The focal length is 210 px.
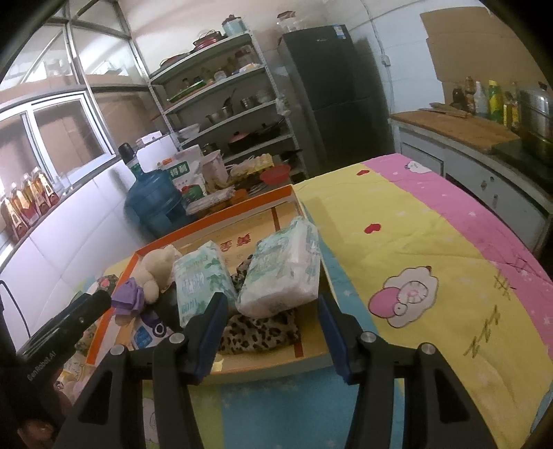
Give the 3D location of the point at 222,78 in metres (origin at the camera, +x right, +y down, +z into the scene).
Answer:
(-0.480, -1.505, 1.489)

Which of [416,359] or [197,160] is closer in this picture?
[416,359]

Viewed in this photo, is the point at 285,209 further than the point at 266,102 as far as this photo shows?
No

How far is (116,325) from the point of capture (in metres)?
0.224

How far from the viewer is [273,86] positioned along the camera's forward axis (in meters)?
1.393

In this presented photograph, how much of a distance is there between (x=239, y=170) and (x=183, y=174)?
1.200ft

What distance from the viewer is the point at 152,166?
119.9 centimetres

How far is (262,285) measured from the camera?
14.1 centimetres

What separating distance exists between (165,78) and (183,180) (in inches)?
48.02

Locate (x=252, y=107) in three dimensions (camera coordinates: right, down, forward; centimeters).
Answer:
(-20.4, -126.5, 171.6)

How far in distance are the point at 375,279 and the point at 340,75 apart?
69.86 inches

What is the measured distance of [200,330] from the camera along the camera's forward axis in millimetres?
83

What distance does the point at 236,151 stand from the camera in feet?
5.972

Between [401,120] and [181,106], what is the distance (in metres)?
1.746

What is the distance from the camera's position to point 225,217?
0.303 metres

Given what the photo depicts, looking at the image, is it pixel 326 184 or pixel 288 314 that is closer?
pixel 288 314

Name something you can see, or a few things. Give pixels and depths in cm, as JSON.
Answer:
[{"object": "tilted tissue pack", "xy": [283, 273], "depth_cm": 13.6}, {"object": "cartoon blanket", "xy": [414, 241], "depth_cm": 17.2}, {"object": "bear", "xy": [155, 269], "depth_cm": 20.0}]

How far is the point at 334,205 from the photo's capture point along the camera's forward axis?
10.51 inches
